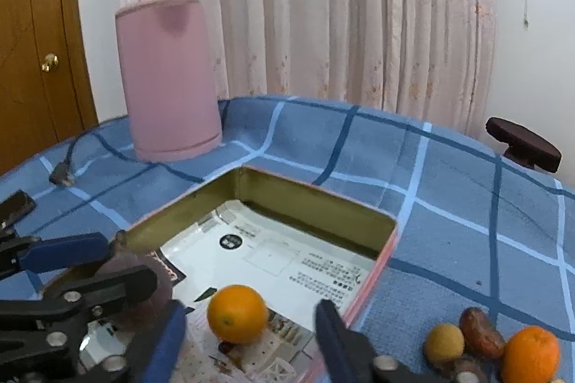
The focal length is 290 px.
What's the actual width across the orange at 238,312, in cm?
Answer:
3.3 centimetres
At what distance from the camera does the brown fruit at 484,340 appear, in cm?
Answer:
12.2 centimetres
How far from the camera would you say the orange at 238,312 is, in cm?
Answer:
14.7 centimetres
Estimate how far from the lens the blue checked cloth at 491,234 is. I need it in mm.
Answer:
225 millimetres
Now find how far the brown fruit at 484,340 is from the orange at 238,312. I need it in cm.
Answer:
14.8 centimetres
